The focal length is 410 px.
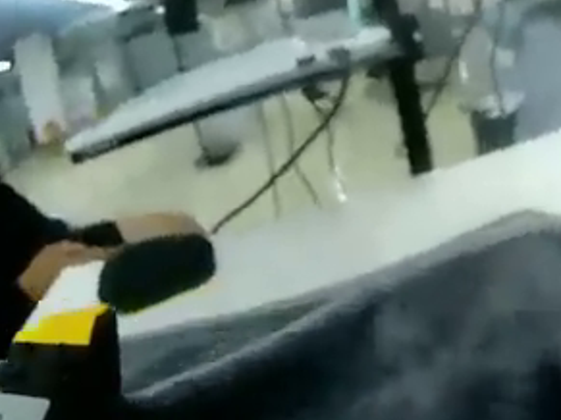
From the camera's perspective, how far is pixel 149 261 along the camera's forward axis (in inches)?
11.14

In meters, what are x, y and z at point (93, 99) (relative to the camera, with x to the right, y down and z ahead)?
(-2.170, -1.151, 4.203)

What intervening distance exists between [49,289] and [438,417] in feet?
1.118

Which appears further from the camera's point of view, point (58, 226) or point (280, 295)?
point (58, 226)

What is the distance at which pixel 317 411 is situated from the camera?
16.0 centimetres

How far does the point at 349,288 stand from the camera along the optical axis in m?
0.234

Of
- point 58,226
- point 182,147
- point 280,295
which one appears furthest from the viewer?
point 182,147

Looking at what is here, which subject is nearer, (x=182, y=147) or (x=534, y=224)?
(x=534, y=224)

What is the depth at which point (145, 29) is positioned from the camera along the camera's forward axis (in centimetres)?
400.1

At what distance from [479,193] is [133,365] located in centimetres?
26.9

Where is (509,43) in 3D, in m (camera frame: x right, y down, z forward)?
(1.163, -0.823, 1.716)

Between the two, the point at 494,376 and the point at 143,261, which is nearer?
the point at 494,376

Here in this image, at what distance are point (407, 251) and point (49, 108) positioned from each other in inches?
193.66

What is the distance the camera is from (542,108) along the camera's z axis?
1.687 metres

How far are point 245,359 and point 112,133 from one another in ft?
0.624

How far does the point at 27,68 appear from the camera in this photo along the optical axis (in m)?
3.929

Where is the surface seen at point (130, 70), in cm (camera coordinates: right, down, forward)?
(-171.5, -146.2, 414.1)

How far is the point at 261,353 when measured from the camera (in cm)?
20.4

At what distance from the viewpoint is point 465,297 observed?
18.7 cm

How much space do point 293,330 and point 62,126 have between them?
4.899m

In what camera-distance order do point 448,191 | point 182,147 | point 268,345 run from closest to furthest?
point 268,345, point 448,191, point 182,147

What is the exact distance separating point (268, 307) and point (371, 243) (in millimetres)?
84

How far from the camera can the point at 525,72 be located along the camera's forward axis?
5.550 ft
